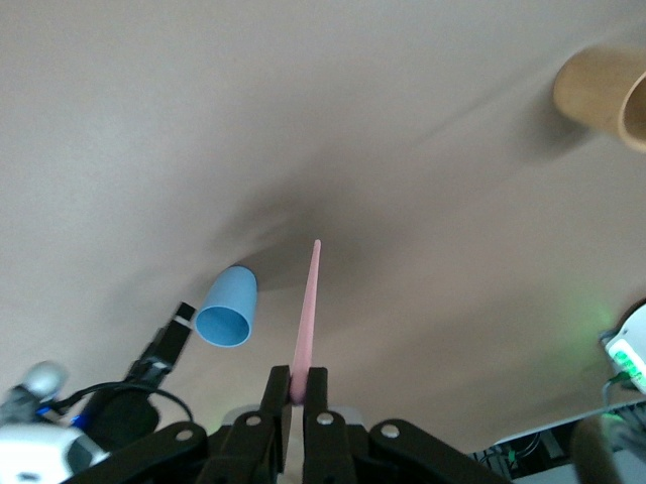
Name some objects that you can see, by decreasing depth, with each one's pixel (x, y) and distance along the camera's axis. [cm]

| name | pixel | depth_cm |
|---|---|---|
| blue cup | [224, 319] | 56.4 |
| brown cardboard tube | [602, 88] | 37.4 |

